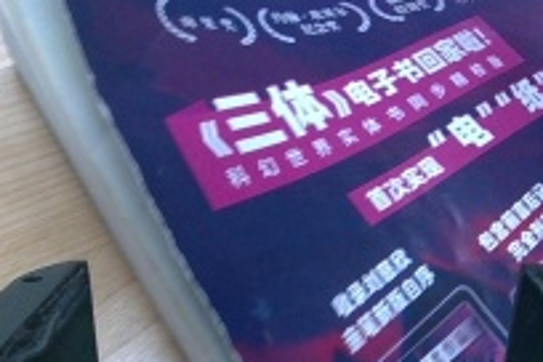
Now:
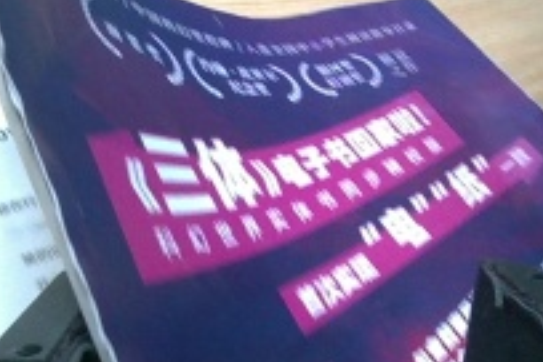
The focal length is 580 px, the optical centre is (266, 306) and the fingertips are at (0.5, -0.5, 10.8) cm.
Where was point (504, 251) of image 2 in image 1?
out of view
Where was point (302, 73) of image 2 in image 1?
[370, 4]
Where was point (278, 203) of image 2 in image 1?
[348, 122]
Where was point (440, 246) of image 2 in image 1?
[503, 145]
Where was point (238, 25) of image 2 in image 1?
out of view
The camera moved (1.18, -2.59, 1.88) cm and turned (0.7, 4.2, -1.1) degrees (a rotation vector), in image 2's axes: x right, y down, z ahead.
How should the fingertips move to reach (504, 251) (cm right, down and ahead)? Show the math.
Match in image 1: out of view, so can't triangulate
Estimated depth ≈ 15.1 cm
Right of the camera = (x - centre x) × depth / focal length = (504 - 266) × 15.1 / 580 = 6.2 cm
Down from the camera = (y - centre y) × depth / focal length = (251 - 306) × 15.1 / 580 = -1.4 cm
Offset = (right, down, depth) - fingertips = (6.2, -1.4, 15.1) - (0.5, -0.5, 10.8) = (5.7, -0.9, 4.3) cm
Between the fingers? no
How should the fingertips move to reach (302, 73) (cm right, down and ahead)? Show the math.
Match in image 1: (370, 4)
Lens distortion: small
With the camera's turn undone = (370, 4) rotated by (-0.7, -4.2, 1.1) degrees = (332, 18)
Disparity in y = 18 - 73 = -55 px
Pixels from centre = 18 - 306 = -288 px
Depth = (focal length × move down - pixels from centre × move ahead) / disparity = (580 × (-2.59) - (-288) × 1.88) / (-55) = (-1502.2 - (-541.44)) / (-55) = -960.76 / (-55) = 17.5 cm
Right of the camera = (x - centre x) × depth / focal length = (302 - 266) × 17.5 / 580 = 1.1 cm
Down from the camera = (y - centre y) × depth / focal length = (73 - 306) × 17.5 / 580 = -7.0 cm
Offset = (right, down, depth) - fingertips = (1.1, -7.0, 17.5) - (0.5, -0.5, 10.8) = (0.6, -6.5, 6.7) cm
Between the fingers? no
